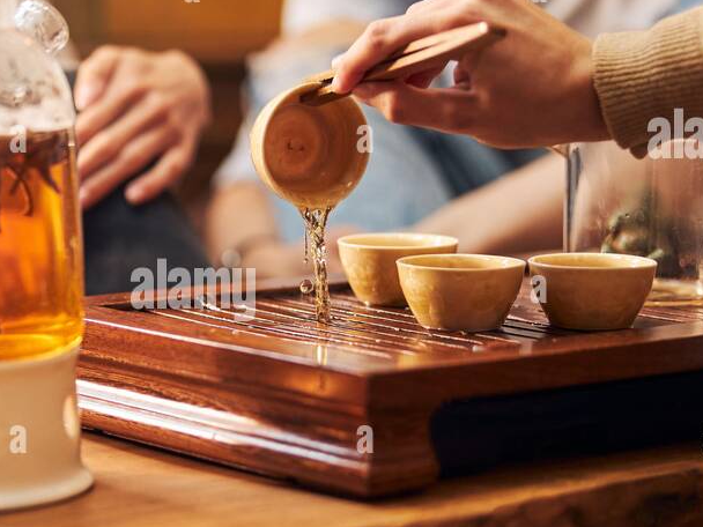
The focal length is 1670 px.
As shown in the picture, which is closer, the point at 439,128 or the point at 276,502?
the point at 276,502

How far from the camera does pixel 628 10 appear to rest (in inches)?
106

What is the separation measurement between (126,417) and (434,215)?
138cm

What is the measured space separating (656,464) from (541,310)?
0.68 feet

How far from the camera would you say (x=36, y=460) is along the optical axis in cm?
109

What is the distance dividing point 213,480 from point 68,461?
0.11 m

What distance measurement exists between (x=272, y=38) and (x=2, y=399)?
2434 mm

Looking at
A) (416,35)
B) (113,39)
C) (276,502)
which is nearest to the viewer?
(276,502)

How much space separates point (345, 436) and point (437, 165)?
159 centimetres

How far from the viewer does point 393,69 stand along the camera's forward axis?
1.32 metres

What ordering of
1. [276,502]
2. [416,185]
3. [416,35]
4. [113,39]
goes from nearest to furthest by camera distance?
[276,502] → [416,35] → [416,185] → [113,39]

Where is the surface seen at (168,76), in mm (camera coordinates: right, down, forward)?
(-246, -251, 2236)

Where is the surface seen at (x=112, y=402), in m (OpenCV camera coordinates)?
(-0.19, 0.11, 1.29)

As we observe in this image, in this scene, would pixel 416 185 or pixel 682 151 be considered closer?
pixel 682 151

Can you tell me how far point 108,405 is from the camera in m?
1.29

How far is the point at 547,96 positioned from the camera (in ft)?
4.56

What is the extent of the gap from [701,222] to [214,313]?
45cm

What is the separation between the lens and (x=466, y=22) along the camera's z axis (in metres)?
1.34

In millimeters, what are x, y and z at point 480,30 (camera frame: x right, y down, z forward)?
(99, -180, 1318)

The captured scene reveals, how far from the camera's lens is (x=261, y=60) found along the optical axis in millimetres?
2803

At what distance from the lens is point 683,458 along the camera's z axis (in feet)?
4.13

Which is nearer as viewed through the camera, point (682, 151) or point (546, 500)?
point (546, 500)

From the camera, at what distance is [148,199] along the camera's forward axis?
218 centimetres
